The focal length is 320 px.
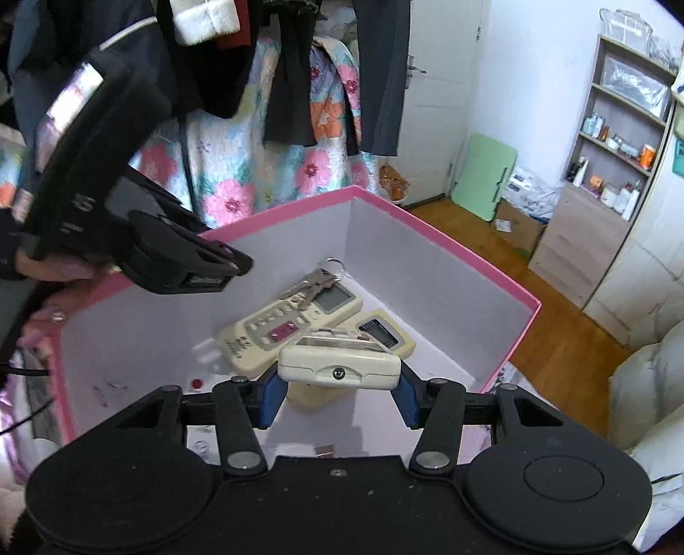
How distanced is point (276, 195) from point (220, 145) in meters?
0.296

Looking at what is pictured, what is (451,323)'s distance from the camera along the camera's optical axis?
28.3cm

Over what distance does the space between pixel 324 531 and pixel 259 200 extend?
0.966 m

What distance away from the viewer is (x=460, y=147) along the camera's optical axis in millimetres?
2092

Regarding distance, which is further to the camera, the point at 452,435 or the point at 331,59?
the point at 331,59

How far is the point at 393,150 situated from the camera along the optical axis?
0.894 meters

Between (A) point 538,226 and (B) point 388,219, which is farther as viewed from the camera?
(A) point 538,226

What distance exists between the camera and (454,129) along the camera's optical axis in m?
1.939

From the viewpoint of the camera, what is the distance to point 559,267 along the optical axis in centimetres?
156.0

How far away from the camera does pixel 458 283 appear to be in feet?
0.849

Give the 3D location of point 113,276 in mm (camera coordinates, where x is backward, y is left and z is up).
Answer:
(-176, 152, 3)

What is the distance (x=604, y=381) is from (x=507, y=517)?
171.1cm

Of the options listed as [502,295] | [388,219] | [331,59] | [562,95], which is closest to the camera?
[502,295]

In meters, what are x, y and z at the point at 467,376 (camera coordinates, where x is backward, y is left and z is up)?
(-0.278, -0.119, -0.092)

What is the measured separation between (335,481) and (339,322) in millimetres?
246

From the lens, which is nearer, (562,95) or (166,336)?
(166,336)

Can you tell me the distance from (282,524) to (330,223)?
285mm

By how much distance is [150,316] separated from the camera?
213 mm

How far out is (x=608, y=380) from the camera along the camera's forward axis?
1113 millimetres

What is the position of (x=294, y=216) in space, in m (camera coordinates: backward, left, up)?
(-0.271, 0.041, 0.052)

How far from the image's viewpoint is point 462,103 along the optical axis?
183.0 cm

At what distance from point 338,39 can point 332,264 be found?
89.6 cm

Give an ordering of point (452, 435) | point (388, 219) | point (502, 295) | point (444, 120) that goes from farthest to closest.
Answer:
1. point (444, 120)
2. point (388, 219)
3. point (502, 295)
4. point (452, 435)
